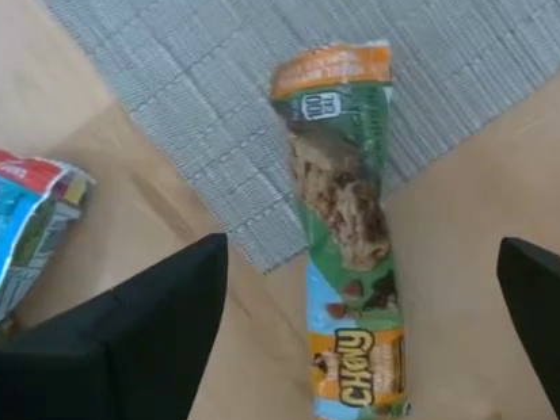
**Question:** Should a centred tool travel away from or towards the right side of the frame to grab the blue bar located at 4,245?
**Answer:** away from

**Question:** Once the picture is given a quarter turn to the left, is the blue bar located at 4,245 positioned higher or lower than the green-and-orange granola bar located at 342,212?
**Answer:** lower

